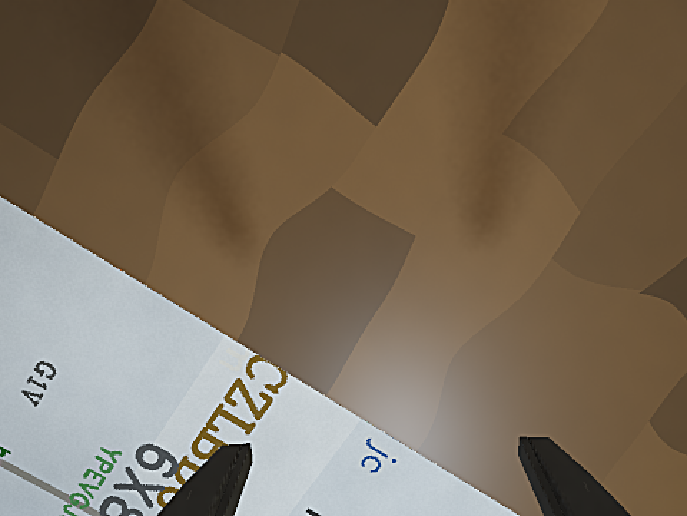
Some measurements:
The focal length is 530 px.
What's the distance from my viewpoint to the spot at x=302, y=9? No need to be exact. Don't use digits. Six inches
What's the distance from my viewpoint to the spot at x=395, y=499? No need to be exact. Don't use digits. Seven inches
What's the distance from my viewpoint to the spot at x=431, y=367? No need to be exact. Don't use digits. Seven inches
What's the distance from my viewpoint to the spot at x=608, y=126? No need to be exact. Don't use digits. Six inches
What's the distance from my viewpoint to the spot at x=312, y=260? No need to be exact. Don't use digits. Six inches
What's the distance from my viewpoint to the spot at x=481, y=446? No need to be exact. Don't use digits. Seven inches
